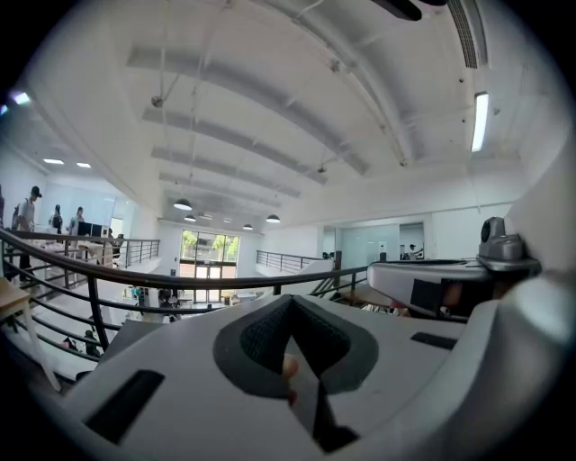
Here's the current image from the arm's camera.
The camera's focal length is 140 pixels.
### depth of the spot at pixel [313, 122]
219 centimetres

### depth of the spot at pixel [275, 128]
244 centimetres

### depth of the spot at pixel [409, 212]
256 centimetres

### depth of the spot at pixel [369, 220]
342 centimetres

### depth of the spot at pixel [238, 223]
643 centimetres

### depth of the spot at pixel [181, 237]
536 centimetres

